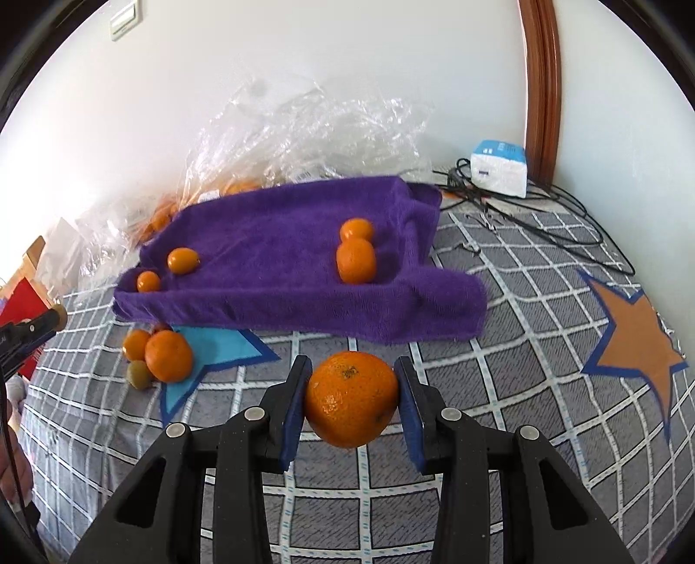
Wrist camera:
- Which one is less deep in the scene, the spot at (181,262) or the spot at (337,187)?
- the spot at (181,262)
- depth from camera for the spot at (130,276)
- ~24.1 centimetres
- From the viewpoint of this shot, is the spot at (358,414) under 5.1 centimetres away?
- no
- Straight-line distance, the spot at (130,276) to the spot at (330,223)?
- ~25.9 centimetres
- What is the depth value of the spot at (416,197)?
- ~31.1 centimetres
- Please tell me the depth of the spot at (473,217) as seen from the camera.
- ~28.4 centimetres
